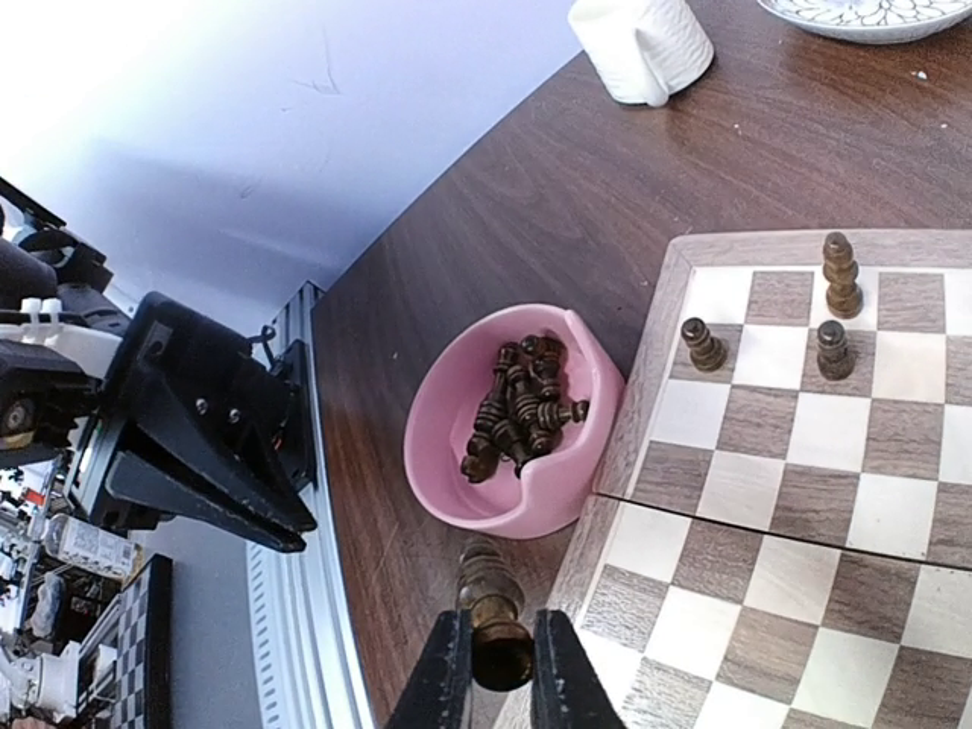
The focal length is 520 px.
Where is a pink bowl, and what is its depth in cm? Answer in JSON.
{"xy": [527, 508], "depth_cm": 21.8}
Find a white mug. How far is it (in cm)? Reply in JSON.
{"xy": [649, 46], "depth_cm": 32.5}
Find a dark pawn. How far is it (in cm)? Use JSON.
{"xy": [706, 350], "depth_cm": 20.4}
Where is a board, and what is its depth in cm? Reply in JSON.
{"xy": [767, 573], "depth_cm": 15.7}
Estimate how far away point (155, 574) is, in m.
0.499
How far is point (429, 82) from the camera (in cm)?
52.5
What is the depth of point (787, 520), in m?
0.162
